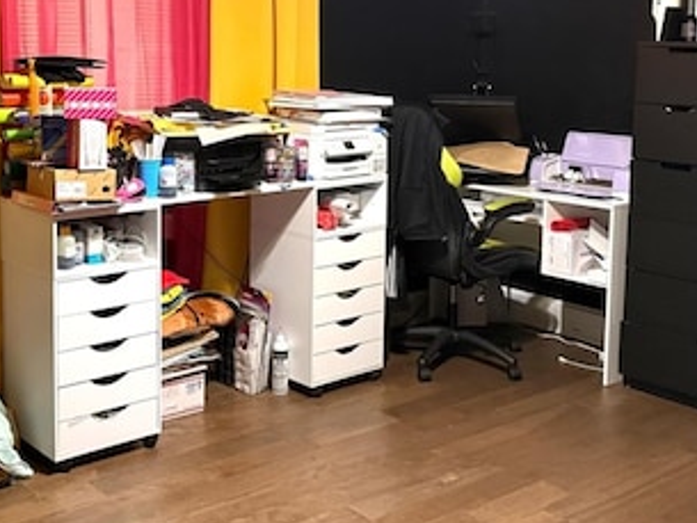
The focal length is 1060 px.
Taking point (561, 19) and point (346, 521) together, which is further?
point (561, 19)

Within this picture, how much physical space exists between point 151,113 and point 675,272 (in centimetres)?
202

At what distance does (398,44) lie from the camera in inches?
189

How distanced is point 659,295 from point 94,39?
2.30 m

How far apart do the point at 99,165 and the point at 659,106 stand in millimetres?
2098

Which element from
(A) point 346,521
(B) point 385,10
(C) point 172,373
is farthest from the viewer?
(B) point 385,10

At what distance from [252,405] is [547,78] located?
2.14m

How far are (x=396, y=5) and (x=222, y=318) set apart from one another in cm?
171

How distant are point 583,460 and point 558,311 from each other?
1.32 metres

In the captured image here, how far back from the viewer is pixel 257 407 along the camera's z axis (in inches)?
156

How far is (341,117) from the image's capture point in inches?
156

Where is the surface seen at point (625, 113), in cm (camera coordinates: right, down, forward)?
(121, -66, 473)

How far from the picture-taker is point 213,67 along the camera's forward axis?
404 centimetres

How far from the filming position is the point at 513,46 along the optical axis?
5071 mm

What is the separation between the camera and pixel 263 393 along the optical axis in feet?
13.4

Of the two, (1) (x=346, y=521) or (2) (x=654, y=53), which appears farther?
(2) (x=654, y=53)

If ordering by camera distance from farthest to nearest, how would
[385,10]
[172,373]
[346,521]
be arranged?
[385,10]
[172,373]
[346,521]

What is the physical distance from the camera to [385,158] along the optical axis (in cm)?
409

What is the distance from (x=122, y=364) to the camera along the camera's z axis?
342 cm

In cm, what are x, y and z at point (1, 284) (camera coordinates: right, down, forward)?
(-117, 8, 353)

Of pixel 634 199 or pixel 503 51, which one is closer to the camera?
pixel 634 199

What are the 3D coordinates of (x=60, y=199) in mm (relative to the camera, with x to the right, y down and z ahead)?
(-872, -186, 3175)

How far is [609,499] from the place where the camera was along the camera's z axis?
3.34 m
